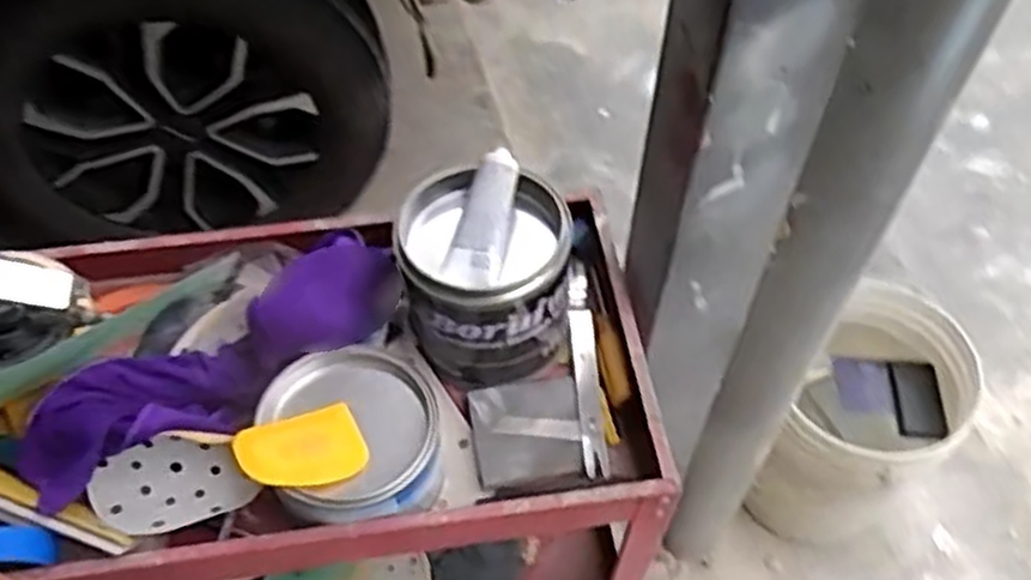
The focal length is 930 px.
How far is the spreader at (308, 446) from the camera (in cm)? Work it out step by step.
Edges: (239, 469), (363, 437)
Real size ≈ 10.6 cm
Size in pixels = √((363 − 239)² + (469 − 437)²) = 128 px
Depth = focal length × real size ÷ size in pixels = 930 × 10.6 ÷ 128 = 77.0 cm
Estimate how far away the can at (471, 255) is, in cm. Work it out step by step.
Edges: (486, 155), (485, 387)
Real size ≈ 21.3 cm
Size in pixels = √((486 − 485)² + (387 − 155)²) = 232 px
Depth = focal length × real size ÷ size in pixels = 930 × 21.3 ÷ 232 = 85.4 cm
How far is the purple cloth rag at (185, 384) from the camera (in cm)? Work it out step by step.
Edges: (18, 472), (396, 271)
Real size ≈ 37.3 cm
Size in pixels = √((396 − 18)² + (472 − 271)²) = 428 px
Depth = focal length × real size ÷ size in pixels = 930 × 37.3 ÷ 428 = 81.0 cm
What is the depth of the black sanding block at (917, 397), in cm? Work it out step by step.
Edges: (911, 361), (925, 443)
Real size ≈ 12.8 cm
Size in pixels = √((925 − 911)² + (443 − 361)²) = 83 px
Depth = focal length × real size ÷ size in pixels = 930 × 12.8 ÷ 83 = 143.4 cm
